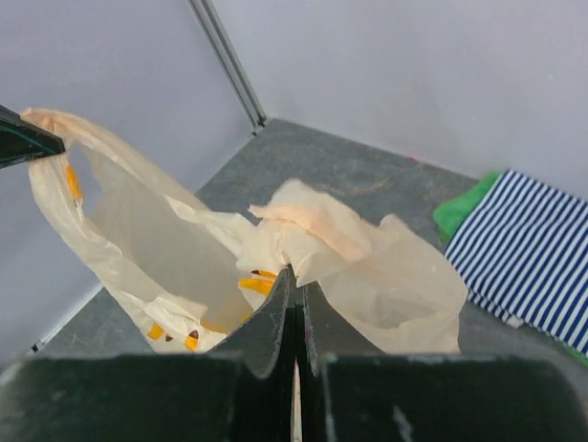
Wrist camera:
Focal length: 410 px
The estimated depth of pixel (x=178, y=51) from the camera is 0.79 m.
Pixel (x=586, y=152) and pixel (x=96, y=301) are 0.79 m apart.
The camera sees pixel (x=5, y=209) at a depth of 0.68 m.
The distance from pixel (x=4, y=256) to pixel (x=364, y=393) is 0.84 m.
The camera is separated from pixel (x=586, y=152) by 0.48 m.
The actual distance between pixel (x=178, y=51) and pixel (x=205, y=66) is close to 0.07 m.
